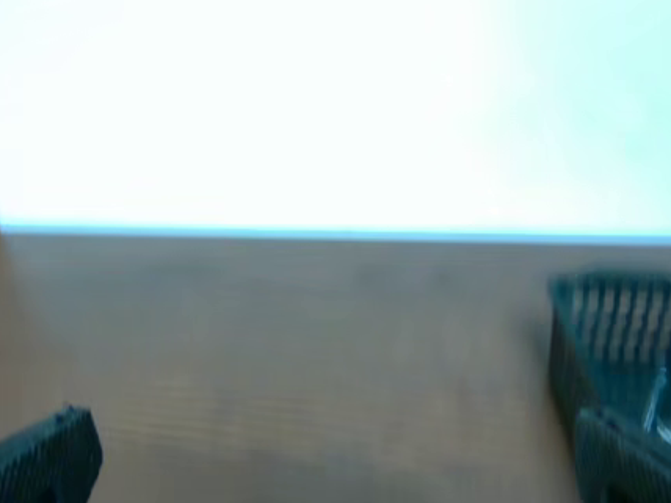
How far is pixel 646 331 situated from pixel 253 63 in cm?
46.6

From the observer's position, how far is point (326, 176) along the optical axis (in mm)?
626

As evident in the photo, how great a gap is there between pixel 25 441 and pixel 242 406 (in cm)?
33.5

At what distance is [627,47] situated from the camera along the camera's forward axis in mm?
531

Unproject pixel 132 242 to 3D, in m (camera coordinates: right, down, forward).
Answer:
(-0.261, -0.012, 0.650)

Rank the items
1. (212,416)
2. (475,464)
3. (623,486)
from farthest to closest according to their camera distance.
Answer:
(212,416) → (475,464) → (623,486)

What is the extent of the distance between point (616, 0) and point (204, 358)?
53.1 cm

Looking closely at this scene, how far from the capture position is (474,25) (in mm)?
532

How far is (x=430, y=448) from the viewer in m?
0.359

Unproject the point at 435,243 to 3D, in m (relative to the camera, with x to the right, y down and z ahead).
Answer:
(0.121, -0.010, 0.624)

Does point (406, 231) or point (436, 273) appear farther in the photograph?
point (406, 231)

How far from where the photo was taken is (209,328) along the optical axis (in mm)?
488

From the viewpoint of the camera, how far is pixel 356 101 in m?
0.579

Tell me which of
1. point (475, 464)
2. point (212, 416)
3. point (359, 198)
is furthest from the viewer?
point (359, 198)

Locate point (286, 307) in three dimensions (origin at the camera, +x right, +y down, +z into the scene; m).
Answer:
(-0.050, 0.057, 0.515)

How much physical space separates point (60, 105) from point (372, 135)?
0.378 m

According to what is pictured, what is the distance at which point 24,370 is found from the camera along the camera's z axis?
439mm

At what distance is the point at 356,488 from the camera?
332 millimetres

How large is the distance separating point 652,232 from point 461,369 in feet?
1.209

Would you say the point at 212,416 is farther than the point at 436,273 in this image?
No

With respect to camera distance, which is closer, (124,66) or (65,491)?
(65,491)

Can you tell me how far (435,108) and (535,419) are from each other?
34.9 centimetres

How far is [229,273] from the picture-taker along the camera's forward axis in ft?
1.892
